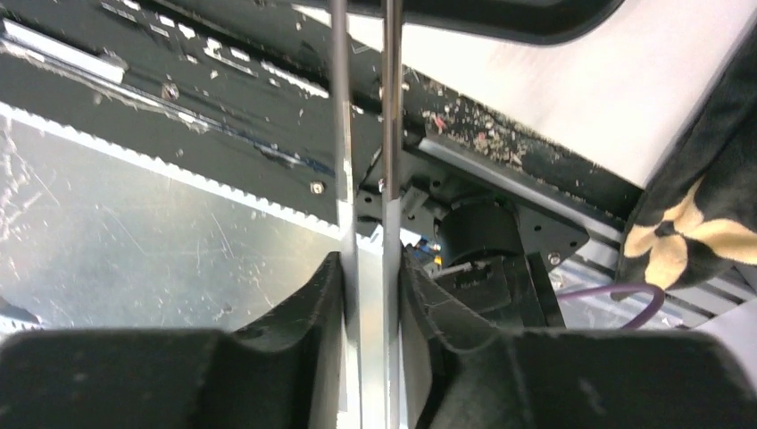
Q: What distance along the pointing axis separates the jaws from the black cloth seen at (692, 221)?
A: 11 centimeters
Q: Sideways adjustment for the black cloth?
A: 25 centimeters to the right
